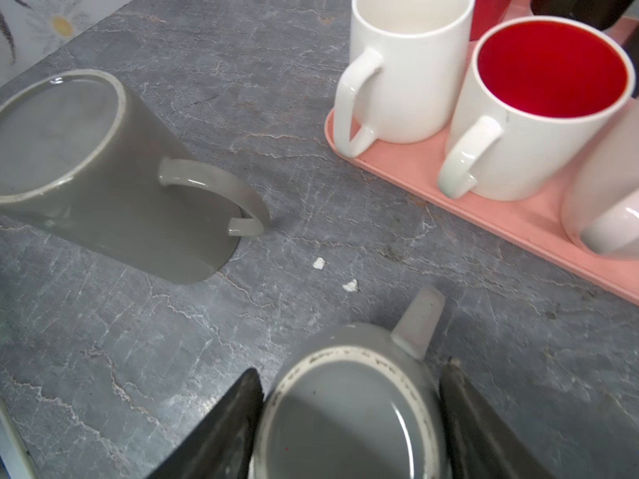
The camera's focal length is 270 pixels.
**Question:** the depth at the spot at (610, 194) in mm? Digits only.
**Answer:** 126

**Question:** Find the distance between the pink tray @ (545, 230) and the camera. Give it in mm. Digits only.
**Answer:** 181

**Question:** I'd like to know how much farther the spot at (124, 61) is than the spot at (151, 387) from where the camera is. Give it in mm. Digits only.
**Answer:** 155

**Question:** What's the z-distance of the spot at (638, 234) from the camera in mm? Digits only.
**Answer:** 96

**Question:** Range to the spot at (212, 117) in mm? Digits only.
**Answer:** 291

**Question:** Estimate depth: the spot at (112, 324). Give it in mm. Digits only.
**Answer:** 224

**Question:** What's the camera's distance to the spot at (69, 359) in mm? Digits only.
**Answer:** 221

